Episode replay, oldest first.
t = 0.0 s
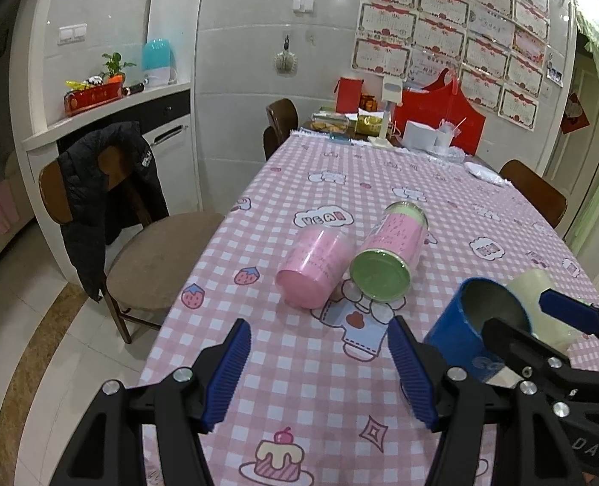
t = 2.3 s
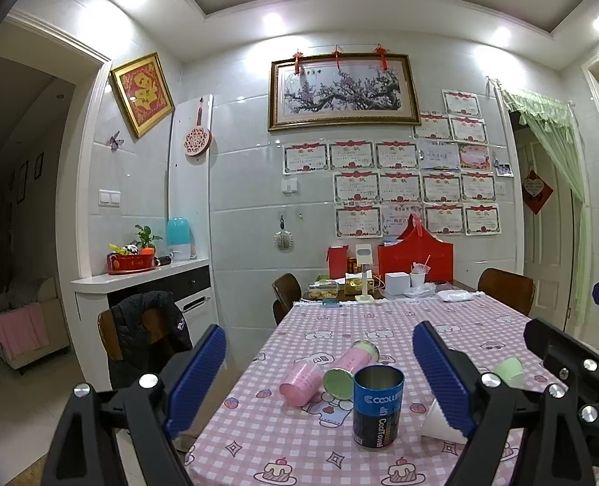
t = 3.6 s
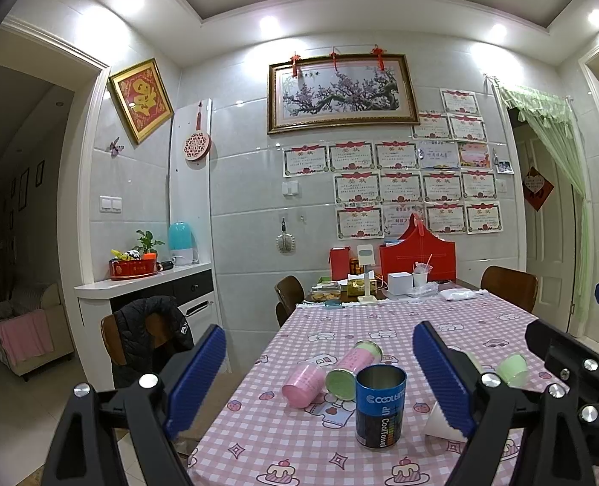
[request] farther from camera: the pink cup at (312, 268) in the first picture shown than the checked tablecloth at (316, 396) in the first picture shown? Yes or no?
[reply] Yes
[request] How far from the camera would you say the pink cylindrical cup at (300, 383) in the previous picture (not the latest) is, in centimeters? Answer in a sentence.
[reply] From the lens, the pink cylindrical cup at (300, 383) in the previous picture (not the latest) is about 39.4 cm away.
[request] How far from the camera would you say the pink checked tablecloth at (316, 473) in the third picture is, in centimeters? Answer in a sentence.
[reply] Relative to the camera, the pink checked tablecloth at (316, 473) in the third picture sits at a depth of 23.4 cm.
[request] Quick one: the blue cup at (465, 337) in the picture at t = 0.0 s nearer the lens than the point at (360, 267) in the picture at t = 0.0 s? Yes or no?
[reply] Yes
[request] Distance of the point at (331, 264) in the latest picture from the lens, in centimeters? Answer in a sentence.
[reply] The depth at the point at (331, 264) in the latest picture is 141.9 cm.
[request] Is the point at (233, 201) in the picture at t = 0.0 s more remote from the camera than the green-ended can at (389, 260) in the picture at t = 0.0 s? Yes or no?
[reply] Yes
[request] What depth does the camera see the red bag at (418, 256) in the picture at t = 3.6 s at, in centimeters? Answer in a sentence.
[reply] The camera is separated from the red bag at (418, 256) in the picture at t = 3.6 s by 127.0 cm.
